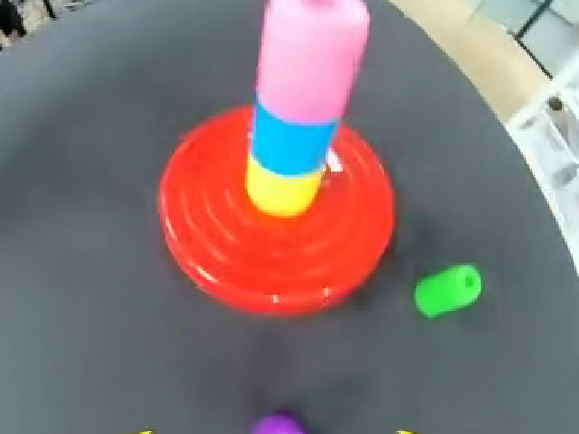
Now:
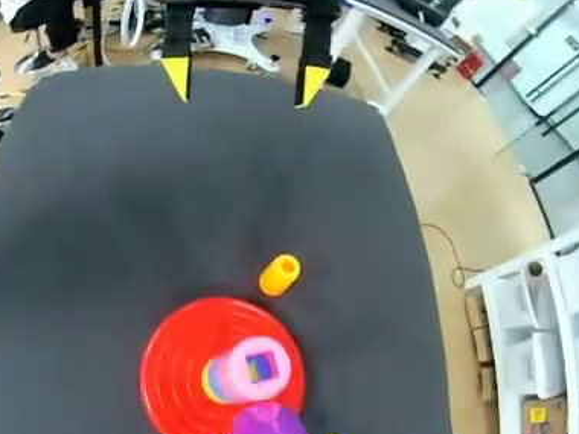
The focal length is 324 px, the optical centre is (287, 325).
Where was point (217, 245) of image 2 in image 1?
[218, 77]
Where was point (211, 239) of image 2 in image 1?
[209, 75]
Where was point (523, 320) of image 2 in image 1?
[563, 159]
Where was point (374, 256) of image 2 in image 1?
[397, 58]
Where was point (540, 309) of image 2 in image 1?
[574, 146]
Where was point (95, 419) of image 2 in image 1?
[116, 309]
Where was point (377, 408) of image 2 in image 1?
[478, 202]
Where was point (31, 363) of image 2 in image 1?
[26, 280]
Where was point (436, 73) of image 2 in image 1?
out of view
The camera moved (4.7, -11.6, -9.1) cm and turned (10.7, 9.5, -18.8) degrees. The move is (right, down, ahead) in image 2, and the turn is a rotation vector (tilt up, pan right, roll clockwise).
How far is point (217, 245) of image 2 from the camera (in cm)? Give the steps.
Match in image 1: (218, 77)
Lens distortion: too large to triangulate
Estimated depth ≈ 36.3 cm
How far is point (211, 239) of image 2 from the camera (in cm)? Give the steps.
Match in image 1: (209, 75)
Lens distortion: too large to triangulate
Estimated depth ≈ 36.2 cm
